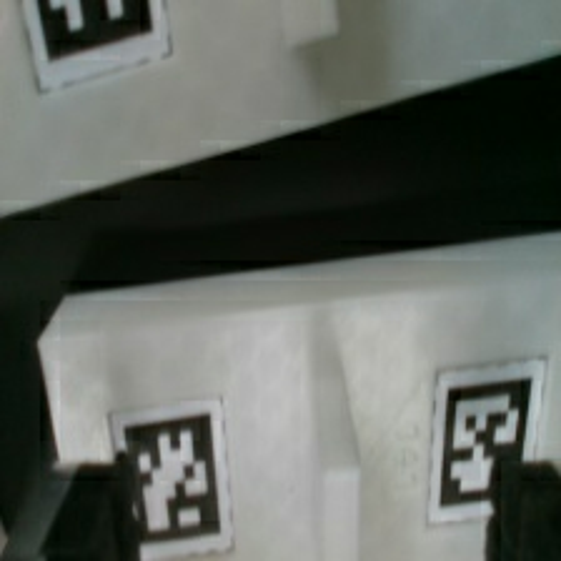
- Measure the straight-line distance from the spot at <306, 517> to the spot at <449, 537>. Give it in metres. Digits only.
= 0.037
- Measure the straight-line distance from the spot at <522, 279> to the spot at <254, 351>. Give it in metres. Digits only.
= 0.060
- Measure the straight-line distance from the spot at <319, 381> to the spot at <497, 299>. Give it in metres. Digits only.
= 0.040
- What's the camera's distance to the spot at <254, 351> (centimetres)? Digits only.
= 8.8
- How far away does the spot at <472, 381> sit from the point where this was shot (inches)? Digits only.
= 3.6
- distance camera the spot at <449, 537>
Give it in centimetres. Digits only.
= 10.2
